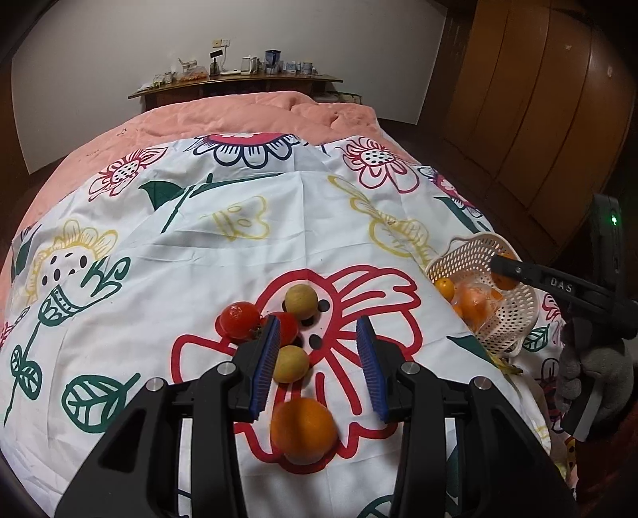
[INFO] pixel of the loose orange: (303, 430)
[INFO] direct distance the spot at pixel (202, 370)–the spot at pixel (326, 414) (m): 0.088
[INFO] distance camera to the pink quilt at (247, 115) (m): 0.631
